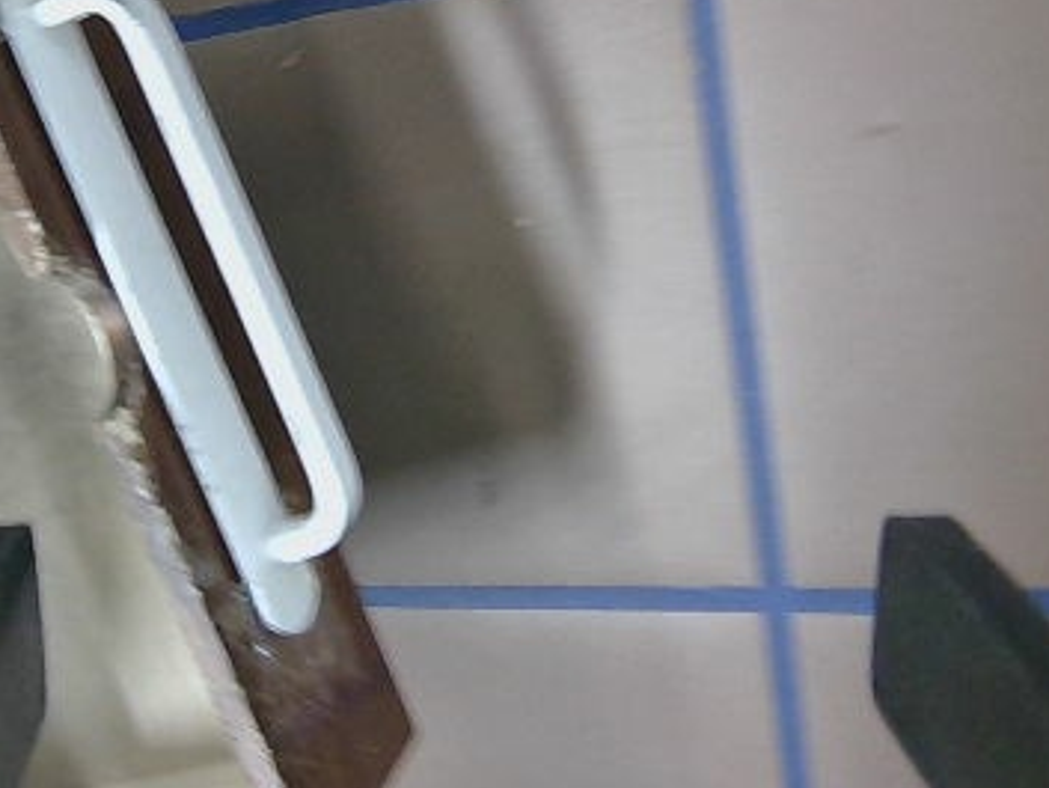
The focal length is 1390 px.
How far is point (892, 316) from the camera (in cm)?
44.8
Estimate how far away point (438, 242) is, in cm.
50.5
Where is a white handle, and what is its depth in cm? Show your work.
Position in the image: (37, 10)
Edge pixels: (120, 295), (260, 235)
Span in pixels = √((260 - 120)² + (295 - 235)²) = 152 px
Physical span ≈ 3.9 cm
Distance from the camera = focal length × physical span / span in pixels = 1390 × 3.9 / 152 = 35.7 cm
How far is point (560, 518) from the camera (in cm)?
51.4
